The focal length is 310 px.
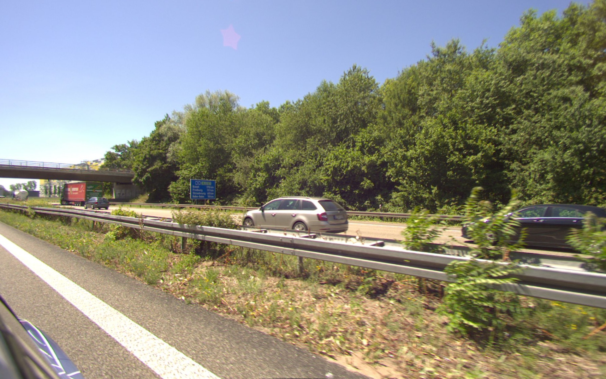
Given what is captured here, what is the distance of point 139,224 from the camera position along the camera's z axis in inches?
343

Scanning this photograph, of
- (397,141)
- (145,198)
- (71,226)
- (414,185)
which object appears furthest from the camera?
(145,198)

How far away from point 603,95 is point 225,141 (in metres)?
41.9

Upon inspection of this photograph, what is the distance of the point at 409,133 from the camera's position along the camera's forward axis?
95.0 ft

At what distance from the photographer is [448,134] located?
25591mm

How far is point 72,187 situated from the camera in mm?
57019

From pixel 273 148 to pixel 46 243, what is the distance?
1334 inches

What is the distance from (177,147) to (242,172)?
25.7 m

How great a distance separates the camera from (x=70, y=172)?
6079cm

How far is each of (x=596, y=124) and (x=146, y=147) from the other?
220ft

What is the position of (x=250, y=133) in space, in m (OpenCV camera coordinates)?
(-6.93, -7.77, 46.00)

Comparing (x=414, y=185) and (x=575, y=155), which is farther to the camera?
(x=414, y=185)

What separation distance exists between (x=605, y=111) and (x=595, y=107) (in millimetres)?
1126

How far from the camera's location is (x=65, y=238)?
33.5 ft

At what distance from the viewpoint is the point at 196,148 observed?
4970 centimetres

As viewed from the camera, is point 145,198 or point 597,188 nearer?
point 597,188

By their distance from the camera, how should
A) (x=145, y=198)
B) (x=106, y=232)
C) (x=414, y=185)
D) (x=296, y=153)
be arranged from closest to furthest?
(x=106, y=232) < (x=414, y=185) < (x=296, y=153) < (x=145, y=198)

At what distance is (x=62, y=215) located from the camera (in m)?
14.7

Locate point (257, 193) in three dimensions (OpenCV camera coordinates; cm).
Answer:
(-515, 63, 3967)

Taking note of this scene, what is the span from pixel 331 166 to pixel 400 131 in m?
6.96

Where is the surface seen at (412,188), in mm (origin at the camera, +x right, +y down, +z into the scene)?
(9162, -20, 25192)

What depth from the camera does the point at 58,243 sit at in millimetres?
9610
